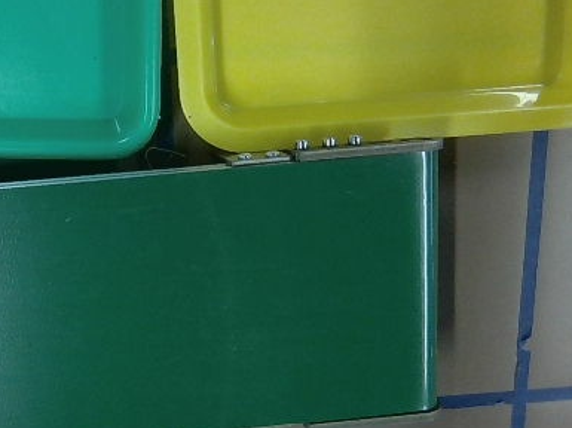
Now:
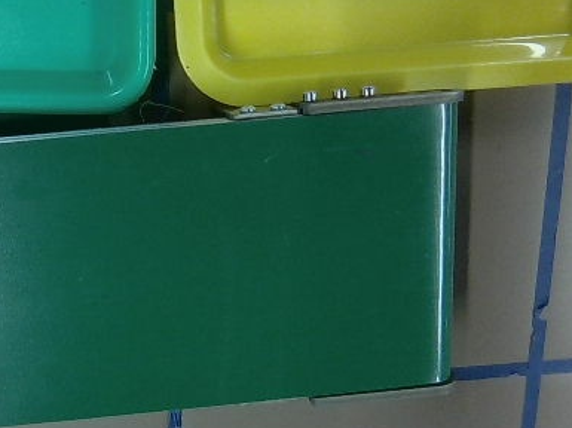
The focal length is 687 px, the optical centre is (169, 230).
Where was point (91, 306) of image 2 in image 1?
[100, 338]
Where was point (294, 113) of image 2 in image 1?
[287, 160]
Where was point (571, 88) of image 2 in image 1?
[546, 135]
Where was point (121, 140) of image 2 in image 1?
[128, 185]
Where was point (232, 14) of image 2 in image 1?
[231, 67]
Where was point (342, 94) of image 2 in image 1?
[331, 142]
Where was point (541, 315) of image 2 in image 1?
[525, 347]
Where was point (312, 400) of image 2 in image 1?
[307, 426]
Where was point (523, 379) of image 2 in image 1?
[509, 407]
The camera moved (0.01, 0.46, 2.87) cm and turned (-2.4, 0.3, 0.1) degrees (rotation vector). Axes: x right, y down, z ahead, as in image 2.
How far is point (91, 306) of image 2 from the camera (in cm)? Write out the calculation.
In image 1: (100, 338)
Lens distortion: small
Corrected for the turn = (100, 338) rotated by (2.4, -0.3, -0.1) degrees = (97, 309)
Shift in x = 97 - 91 = 6 px, too small to triangulate
Depth ≈ 34.8 cm
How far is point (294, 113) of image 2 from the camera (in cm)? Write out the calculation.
In image 1: (287, 160)
Lens distortion: small
Corrected for the turn = (287, 160) rotated by (2.4, -0.3, -0.1) degrees = (284, 131)
Shift in y = 131 - 113 = 18 px
Pixels from centre = 131 - 230 = -99 px
Depth = (focal length · move down - pixels from centre · move ahead) / shift = (687 · 0.46 - (-99) · 2.87) / 18 = (316.02 - (-284.13)) / 18 = 600.15 / 18 = 33.3 cm
